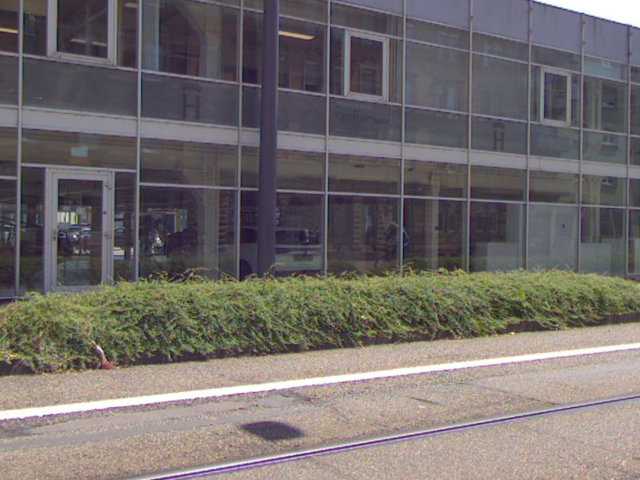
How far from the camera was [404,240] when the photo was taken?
19.8 meters

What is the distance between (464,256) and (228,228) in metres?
10.5

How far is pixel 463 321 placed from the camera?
11194mm

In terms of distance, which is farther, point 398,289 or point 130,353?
point 398,289

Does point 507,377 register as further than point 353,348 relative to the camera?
No

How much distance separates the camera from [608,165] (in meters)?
22.2

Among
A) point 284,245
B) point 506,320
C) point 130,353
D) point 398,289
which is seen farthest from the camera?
point 284,245

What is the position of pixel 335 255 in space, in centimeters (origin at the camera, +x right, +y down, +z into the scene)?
(41, 42, 2190)

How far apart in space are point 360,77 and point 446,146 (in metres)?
5.04

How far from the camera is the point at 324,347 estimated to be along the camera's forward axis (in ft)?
30.9

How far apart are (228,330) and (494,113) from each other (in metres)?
12.3

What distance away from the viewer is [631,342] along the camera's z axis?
10.6 metres

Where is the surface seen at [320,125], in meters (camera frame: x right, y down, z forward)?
(-0.02, -2.32, 15.87)

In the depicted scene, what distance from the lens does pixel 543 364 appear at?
8.58 m

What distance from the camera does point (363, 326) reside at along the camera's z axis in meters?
10.2

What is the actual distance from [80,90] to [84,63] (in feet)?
1.62

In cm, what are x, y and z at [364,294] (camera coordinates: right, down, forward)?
(58, 73, 1054)

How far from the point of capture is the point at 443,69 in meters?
18.5

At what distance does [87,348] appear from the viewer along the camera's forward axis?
780cm

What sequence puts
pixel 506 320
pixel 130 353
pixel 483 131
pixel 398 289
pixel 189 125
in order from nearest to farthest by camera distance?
pixel 130 353 < pixel 398 289 < pixel 506 320 < pixel 189 125 < pixel 483 131

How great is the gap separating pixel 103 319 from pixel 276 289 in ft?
8.27

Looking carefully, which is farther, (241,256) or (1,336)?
(241,256)

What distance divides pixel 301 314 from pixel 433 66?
10.3 m
